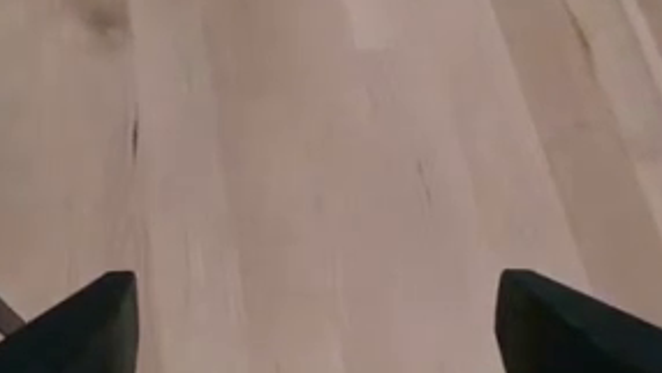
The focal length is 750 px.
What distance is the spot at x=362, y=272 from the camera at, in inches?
about 16.4 in

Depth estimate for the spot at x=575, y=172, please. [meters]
about 0.453 m

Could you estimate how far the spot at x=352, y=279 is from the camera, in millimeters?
about 414 mm

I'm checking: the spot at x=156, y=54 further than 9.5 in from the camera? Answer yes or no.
yes

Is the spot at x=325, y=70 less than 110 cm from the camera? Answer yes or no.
yes

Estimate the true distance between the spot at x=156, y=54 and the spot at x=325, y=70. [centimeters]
about 10.8 cm

